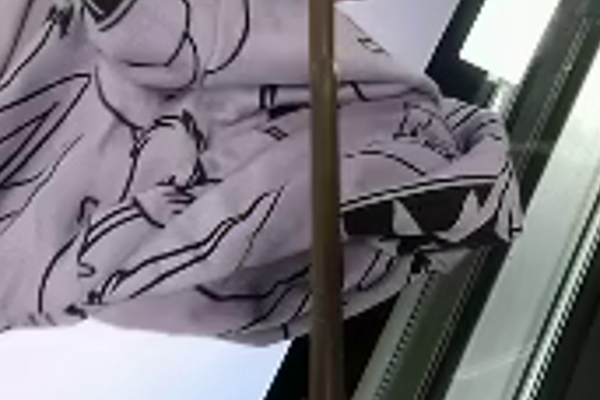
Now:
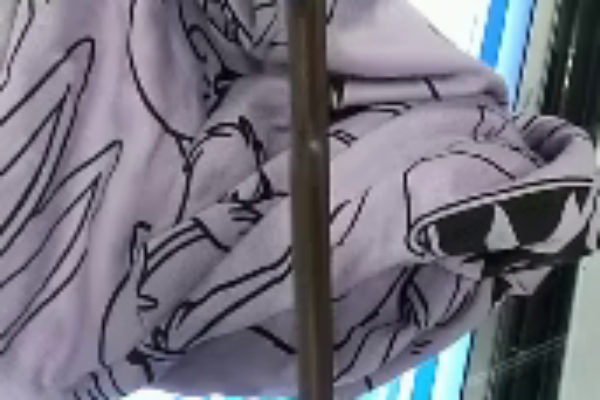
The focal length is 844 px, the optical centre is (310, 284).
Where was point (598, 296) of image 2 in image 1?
[514, 286]
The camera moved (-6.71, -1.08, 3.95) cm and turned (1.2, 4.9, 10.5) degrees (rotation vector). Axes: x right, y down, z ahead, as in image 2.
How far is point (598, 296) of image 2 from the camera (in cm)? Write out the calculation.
In image 1: (514, 286)
Lens distortion: small
Corrected for the turn = (514, 286) rotated by (-1.2, -4.9, -10.5) degrees = (438, 273)
Disparity in x = 438 − 598 = -160 px
Pixels from centre = 438 − 310 = 128 px
Depth = (focal length × move right − pixels from centre × move ahead) / disparity = (844 × (-6.71) − 128 × 3.95) / (-160) = (-5663.24 − 505.6) / (-160) = -6168.84 / (-160) = 38.6 cm
